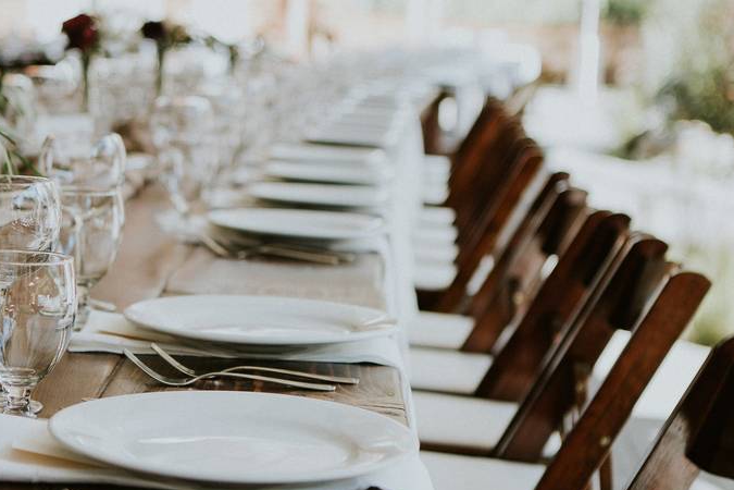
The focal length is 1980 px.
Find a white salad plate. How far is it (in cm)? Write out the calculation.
Location: (232, 436)
Opposite edges: (49, 429), (411, 445)
Apparent size = sqrt((411 - 49)^2 + (445 - 429)^2) = 362 px
True size: about 24.6 cm
Distance = focal length * true size / apparent size = 1980 * 24.6 / 362 = 134.6 cm
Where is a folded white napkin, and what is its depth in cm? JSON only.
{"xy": [65, 466], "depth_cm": 128.5}
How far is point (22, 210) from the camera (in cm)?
162.2
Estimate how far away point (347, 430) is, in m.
1.351
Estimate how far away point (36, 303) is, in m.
1.372
